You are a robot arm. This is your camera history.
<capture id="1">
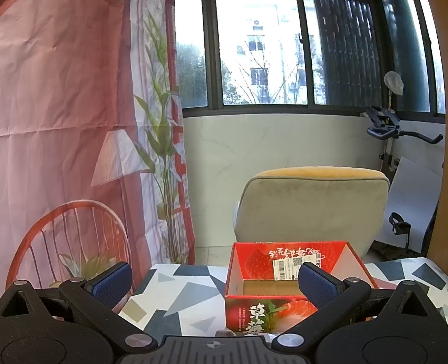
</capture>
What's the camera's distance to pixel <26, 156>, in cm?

33.3 centimeters

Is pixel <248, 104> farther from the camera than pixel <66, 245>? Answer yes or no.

yes

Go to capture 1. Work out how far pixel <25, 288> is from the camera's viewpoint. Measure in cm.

7.0 centimeters

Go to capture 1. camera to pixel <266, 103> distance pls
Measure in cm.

195.8 centimeters

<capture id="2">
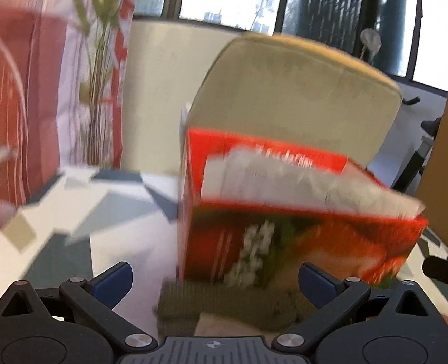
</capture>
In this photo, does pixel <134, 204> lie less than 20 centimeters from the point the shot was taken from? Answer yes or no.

no

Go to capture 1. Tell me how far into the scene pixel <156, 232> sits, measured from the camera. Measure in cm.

84.5 centimeters

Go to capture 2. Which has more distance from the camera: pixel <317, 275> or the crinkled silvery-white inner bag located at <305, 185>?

the crinkled silvery-white inner bag located at <305, 185>

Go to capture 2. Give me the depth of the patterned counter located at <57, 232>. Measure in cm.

30.8 centimeters

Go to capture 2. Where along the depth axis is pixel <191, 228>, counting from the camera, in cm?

21.5 centimeters

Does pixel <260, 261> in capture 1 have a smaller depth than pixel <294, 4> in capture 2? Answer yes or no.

yes

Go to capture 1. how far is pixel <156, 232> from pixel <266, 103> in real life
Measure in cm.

148.0 centimeters

